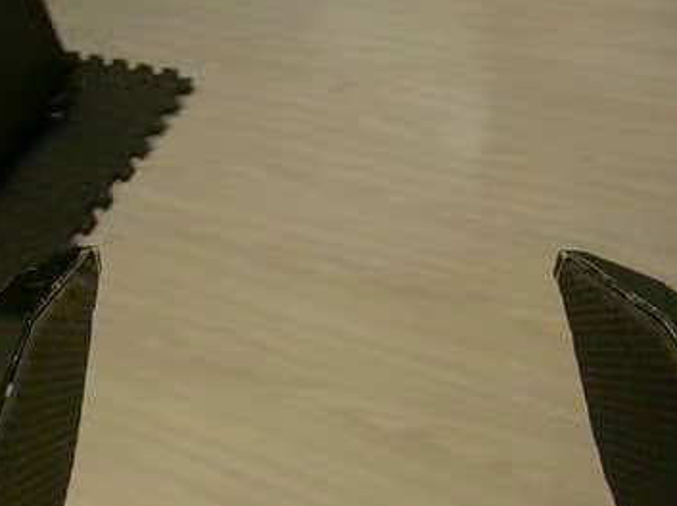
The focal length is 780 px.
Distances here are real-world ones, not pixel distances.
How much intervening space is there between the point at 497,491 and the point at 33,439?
0.867 m

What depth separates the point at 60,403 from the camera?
3.61 inches

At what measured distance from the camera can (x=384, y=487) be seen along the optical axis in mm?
899

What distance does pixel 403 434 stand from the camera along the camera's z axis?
3.065ft

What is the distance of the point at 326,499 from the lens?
894 millimetres

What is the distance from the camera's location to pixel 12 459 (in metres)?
0.076

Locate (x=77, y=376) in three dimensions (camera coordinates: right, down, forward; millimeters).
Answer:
(-34, 16, 100)

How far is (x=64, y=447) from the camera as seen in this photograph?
3.66 inches

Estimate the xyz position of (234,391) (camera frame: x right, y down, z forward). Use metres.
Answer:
(-0.129, 0.169, 0.977)

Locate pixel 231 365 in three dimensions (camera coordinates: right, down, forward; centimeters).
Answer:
(-13.7, 14.0, 100.1)

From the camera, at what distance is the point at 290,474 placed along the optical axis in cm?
91.1

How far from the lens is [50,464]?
8.7 cm

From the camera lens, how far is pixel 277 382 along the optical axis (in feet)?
3.229

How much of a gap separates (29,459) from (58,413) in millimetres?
10
